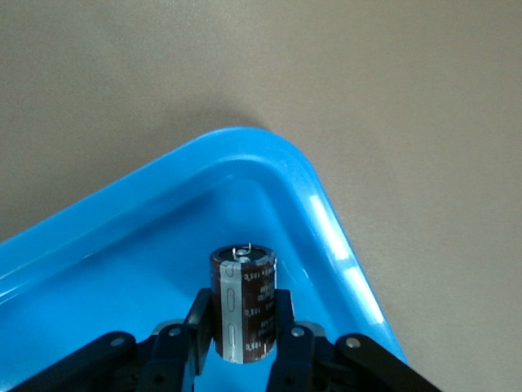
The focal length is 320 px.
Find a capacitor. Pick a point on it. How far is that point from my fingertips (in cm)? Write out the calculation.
Where the fingertips would meet: pixel (243, 319), depth ≈ 16.4 cm
Capacitor: pixel (241, 269), depth ≈ 12.9 cm
Forward = object depth - fingertip depth = 12.9 - 16.4 = -3.5 cm
Right of the fingertips ≈ 0.1 cm
Down from the fingertips ≈ -3.4 cm
Straight-line distance = √(forward² + right² + down²) = √((-3.5)² + 0.1² + (-3.4)²) = 4.9 cm
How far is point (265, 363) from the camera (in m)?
0.178
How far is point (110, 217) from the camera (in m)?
0.128
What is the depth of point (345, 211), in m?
0.170
